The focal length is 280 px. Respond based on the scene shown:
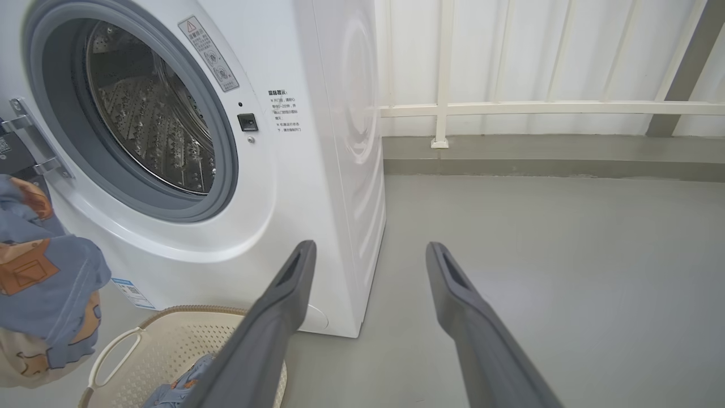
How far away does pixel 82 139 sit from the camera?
438 mm

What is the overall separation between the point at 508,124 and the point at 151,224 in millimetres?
1225

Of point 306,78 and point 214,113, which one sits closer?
point 306,78

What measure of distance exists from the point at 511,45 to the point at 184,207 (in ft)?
3.46

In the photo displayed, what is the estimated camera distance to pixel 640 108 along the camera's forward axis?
0.90 meters

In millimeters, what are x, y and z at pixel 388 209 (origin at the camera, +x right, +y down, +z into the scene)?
(99, 20, 948)

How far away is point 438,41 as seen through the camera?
0.94 metres

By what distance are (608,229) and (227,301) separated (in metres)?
0.96

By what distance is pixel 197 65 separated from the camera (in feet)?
1.03

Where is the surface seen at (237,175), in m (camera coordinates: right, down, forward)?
(-0.172, -0.039, 0.395)

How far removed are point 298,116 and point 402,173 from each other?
0.86m

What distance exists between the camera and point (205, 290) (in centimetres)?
55.1

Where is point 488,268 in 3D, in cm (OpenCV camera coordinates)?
(31.4, 15.8, 68.1)

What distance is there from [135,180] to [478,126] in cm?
115.3

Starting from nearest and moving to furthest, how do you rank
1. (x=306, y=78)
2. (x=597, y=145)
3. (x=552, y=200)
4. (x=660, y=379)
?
(x=306, y=78)
(x=660, y=379)
(x=552, y=200)
(x=597, y=145)

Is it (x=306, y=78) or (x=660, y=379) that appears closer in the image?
(x=306, y=78)

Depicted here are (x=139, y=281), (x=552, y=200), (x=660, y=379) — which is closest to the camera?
(x=660, y=379)

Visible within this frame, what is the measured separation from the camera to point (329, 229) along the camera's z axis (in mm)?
387

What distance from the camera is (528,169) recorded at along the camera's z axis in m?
1.01

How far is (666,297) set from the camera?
547 mm

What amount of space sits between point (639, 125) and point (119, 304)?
180.4cm

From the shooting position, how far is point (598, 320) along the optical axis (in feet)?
1.75

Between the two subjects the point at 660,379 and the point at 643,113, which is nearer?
the point at 660,379
